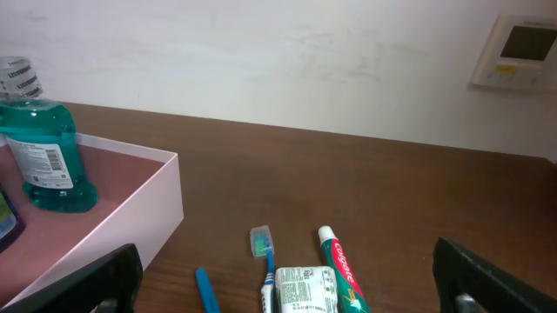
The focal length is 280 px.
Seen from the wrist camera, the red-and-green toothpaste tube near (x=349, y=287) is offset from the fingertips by 68 millimetres right.
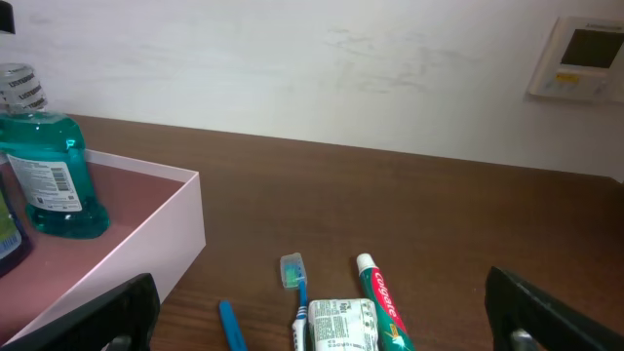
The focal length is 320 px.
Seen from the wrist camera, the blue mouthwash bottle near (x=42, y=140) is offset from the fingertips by 237 millimetres left.
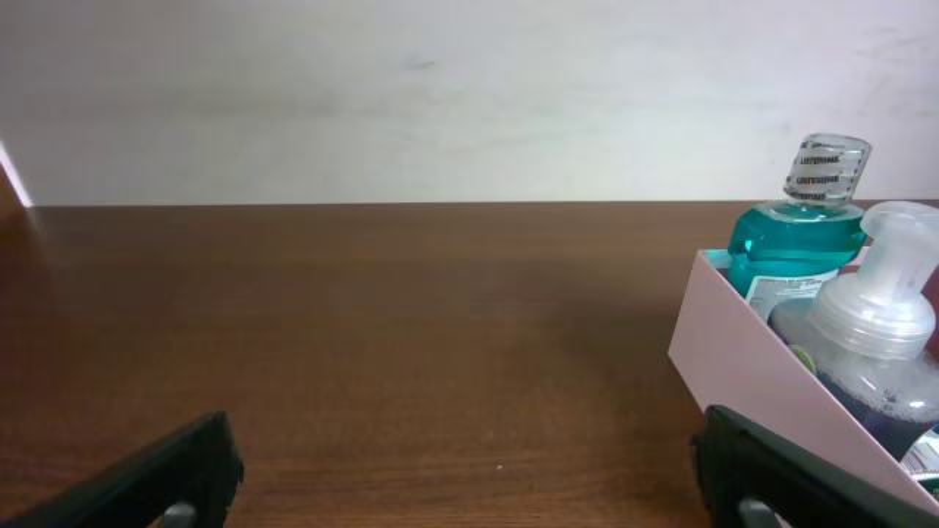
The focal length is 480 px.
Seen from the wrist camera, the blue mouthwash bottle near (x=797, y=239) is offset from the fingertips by 190 millimetres right.
